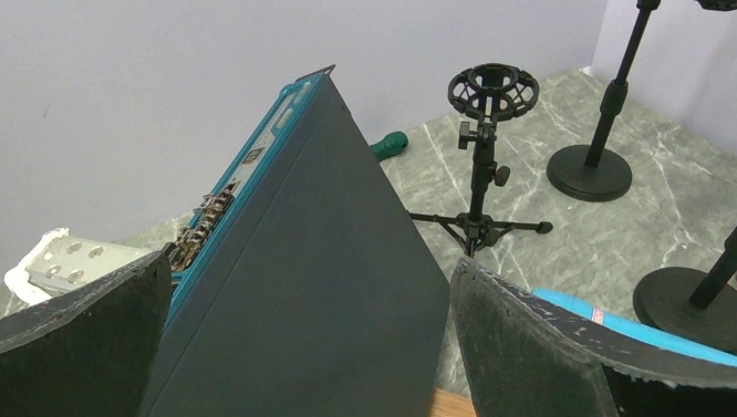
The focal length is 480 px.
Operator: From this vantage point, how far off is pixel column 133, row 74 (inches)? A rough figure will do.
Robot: 22
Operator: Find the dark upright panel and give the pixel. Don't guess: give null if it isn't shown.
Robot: column 304, row 304
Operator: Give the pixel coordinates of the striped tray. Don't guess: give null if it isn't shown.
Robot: null
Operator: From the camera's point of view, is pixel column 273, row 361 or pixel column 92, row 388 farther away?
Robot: pixel column 273, row 361
